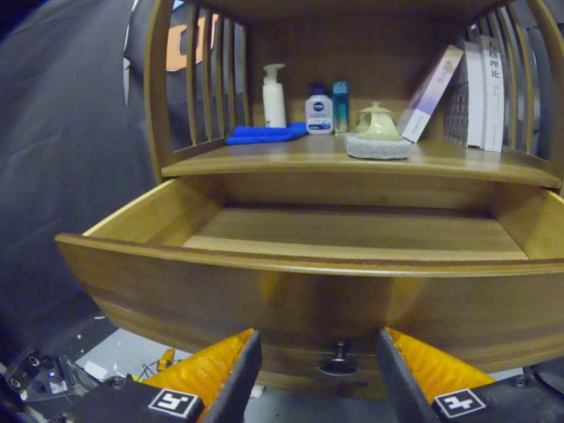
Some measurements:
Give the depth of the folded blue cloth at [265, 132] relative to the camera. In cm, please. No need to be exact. ~49 centimetres
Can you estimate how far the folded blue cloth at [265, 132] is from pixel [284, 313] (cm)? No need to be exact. ~43 centimetres
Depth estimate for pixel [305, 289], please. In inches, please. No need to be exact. ~5 inches
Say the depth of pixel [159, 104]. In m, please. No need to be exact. ~0.32 metres
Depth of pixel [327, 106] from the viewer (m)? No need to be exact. ~0.53 metres
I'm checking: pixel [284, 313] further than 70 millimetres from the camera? Yes
